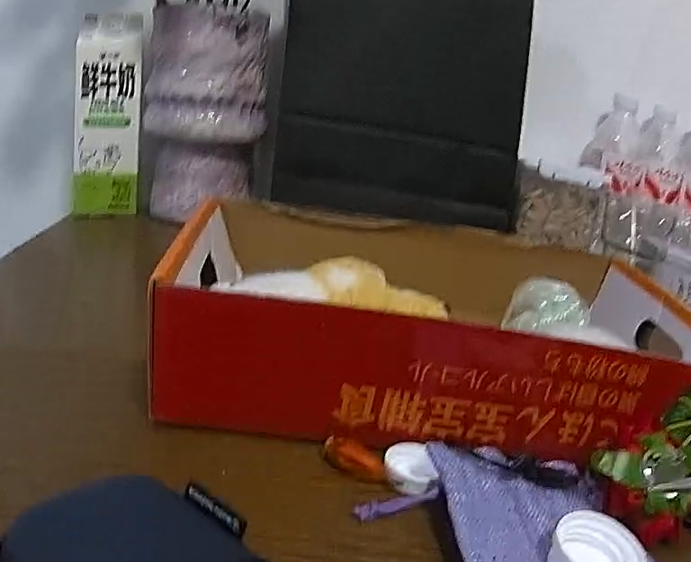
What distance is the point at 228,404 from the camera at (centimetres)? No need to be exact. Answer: Depth: 30 cm.
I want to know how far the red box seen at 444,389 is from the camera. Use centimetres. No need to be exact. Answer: That's 30 cm.
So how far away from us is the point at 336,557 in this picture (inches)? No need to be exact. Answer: 9 in, roughly.
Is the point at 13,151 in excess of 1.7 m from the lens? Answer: No
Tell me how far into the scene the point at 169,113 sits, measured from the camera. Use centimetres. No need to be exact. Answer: The depth is 67 cm.
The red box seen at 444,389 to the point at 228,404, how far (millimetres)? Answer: Around 100 mm.
